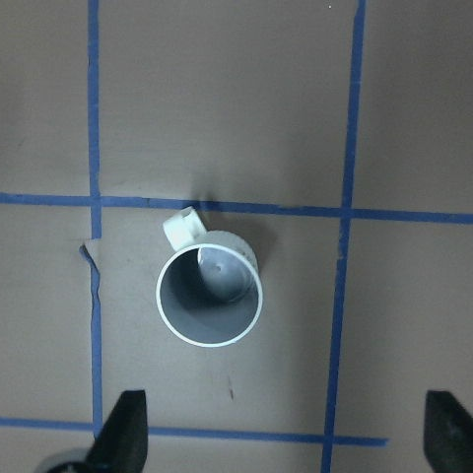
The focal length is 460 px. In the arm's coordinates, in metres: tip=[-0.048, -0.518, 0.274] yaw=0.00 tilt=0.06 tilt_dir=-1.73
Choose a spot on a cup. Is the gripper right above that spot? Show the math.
Cup: at (210, 296)
Spot straight below the gripper: (262, 248)
Offset right in the image ≈ -0.052 m
Offset up in the image ≈ -0.047 m
Image right, in the arm's axes = (cos(yaw), sin(yaw)) = (cos(0.00), sin(0.00)) = (1.000, 0.000)
Image up, in the arm's axes = (-sin(yaw), cos(yaw)) = (0.000, 1.000)
Move = offset right * image right + offset up * image up = -0.052 * (1.000, 0.000) + (-0.047) * (0.000, 1.000) = (-0.052, -0.047) m
Target = tip + move = (-0.048, -0.518) + (-0.052, -0.047) = (-0.100, -0.565) m
Length of the move = sqrt((-0.052)^2 + (-0.047)^2) = 0.070 m
Lined up (within 0.02 m)? 0.070 >= 0.02, so no
